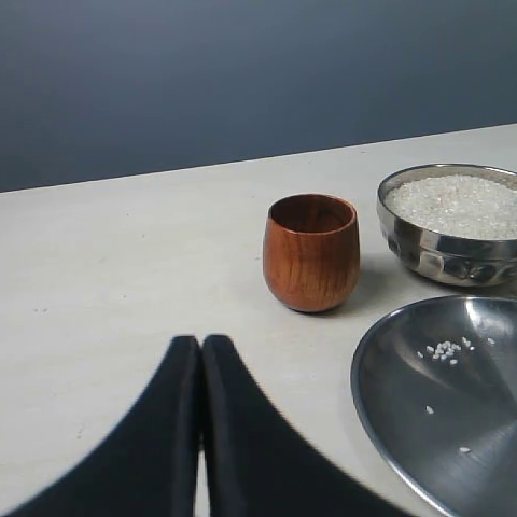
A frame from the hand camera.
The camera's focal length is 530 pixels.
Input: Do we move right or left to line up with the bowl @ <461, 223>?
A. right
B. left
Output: A.
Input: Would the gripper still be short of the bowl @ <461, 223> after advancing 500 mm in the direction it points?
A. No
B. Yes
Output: A.
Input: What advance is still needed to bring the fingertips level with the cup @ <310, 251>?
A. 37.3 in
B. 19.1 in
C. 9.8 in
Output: C.
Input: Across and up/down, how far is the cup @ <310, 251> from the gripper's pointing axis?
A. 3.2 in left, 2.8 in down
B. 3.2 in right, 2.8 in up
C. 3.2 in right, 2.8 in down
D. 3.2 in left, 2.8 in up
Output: C.
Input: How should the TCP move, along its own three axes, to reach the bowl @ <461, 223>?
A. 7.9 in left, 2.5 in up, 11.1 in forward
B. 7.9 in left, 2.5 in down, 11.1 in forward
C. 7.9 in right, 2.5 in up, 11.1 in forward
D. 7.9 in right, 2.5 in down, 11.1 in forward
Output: D.
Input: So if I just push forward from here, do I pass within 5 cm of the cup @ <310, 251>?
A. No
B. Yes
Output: A.
